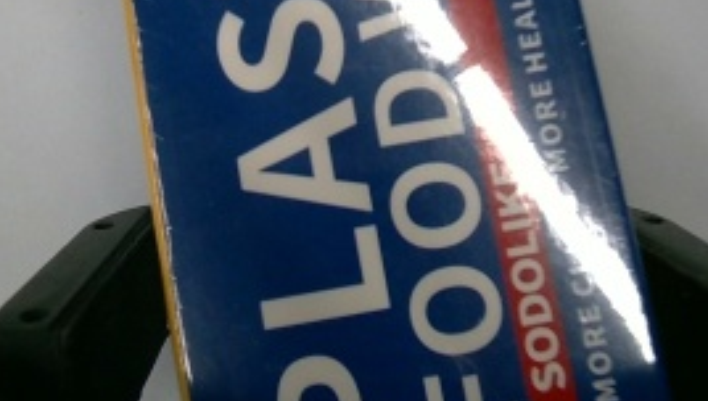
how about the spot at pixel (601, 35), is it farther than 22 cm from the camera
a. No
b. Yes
a
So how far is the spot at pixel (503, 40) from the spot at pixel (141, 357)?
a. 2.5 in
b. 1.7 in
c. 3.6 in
a
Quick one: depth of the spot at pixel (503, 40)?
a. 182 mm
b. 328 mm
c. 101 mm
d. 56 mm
d
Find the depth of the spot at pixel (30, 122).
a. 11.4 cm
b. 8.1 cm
a
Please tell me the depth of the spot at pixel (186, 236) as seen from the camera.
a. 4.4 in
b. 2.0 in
b
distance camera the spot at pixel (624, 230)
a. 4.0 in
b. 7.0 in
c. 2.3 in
c
